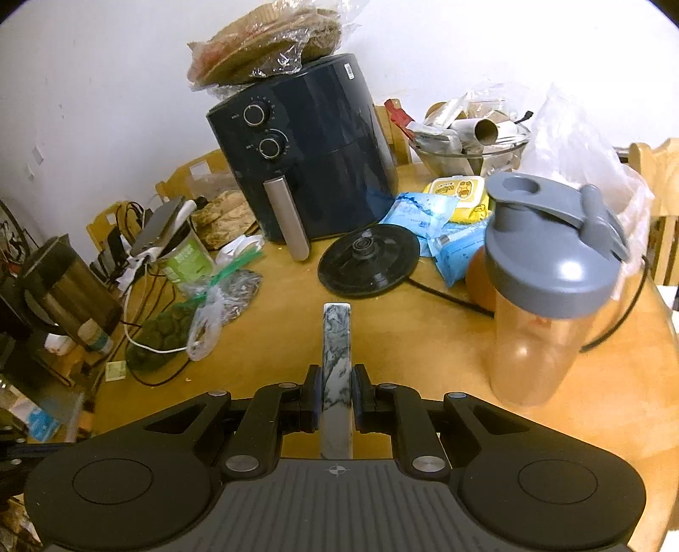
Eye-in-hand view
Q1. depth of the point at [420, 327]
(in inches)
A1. 14.0 in

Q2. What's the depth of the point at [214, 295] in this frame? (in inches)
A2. 19.1 in

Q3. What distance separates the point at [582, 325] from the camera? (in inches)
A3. 5.9 in

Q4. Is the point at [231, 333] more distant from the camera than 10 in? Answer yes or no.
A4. yes

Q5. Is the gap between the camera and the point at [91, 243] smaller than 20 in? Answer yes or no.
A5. no

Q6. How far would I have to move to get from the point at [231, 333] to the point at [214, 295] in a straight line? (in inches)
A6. 2.9 in

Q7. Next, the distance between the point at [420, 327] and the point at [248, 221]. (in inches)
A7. 19.1 in

